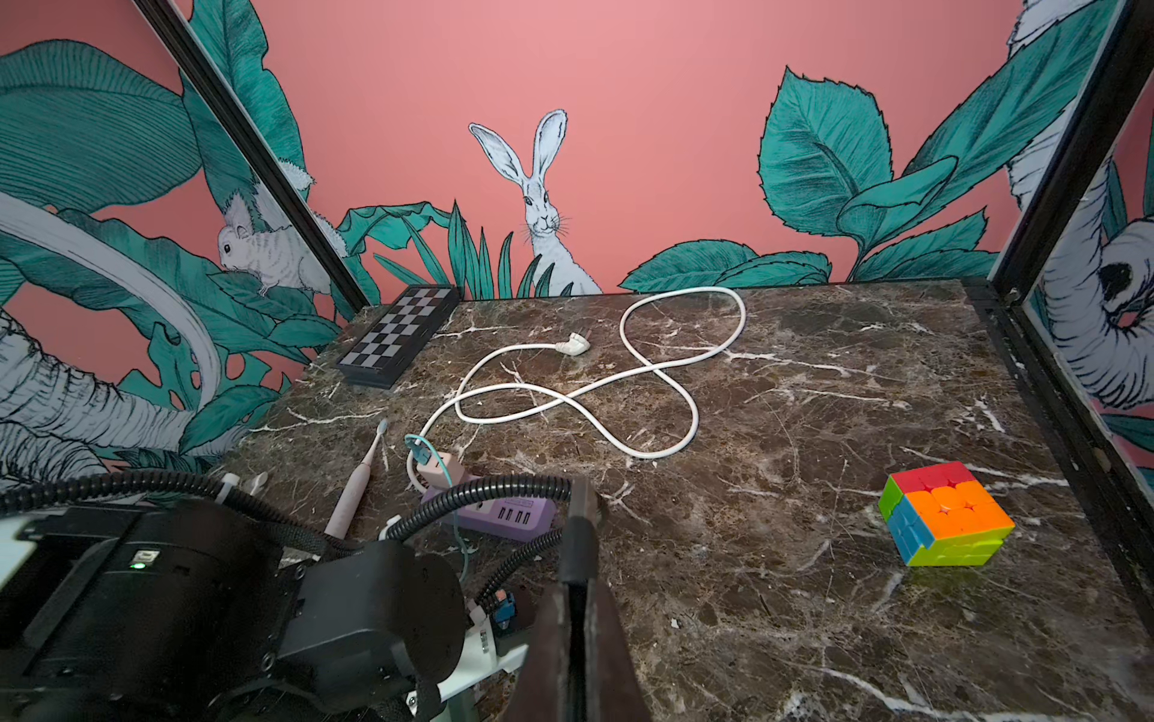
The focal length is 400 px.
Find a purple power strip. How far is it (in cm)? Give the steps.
Location: (518, 520)
Edges: (458, 517), (551, 520)
Size in the image = sqrt((551 - 458)**2 + (520 - 517)**2) = 93 px
True size ~ 10.6 cm
Distance from the camera = focal length * true size / size in the image = 400 * 10.6 / 93 = 45.6 cm
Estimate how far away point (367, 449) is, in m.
0.60
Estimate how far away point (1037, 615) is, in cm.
30.5
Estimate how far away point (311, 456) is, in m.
0.62
